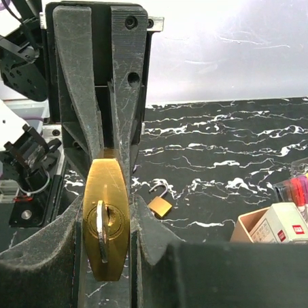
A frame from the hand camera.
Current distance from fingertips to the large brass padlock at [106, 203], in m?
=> 0.049 meters
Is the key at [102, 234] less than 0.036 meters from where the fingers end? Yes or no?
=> no
